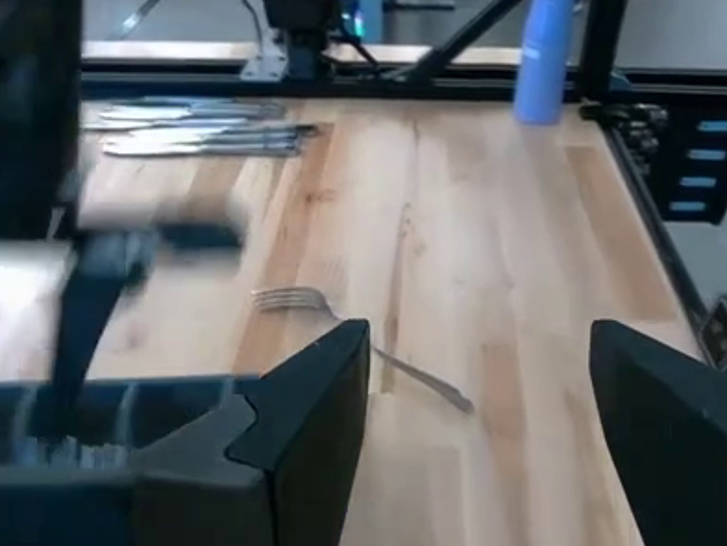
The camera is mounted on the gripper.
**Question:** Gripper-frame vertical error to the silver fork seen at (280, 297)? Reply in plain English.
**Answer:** The TCP, moving up or down in the gripper frame to center on the silver fork seen at (280, 297), needs to go 151 millimetres down.

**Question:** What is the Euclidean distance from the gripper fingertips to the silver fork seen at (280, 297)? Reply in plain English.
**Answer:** Distance from the claw tips to the silver fork seen at (280, 297) is estimated at 400 millimetres.

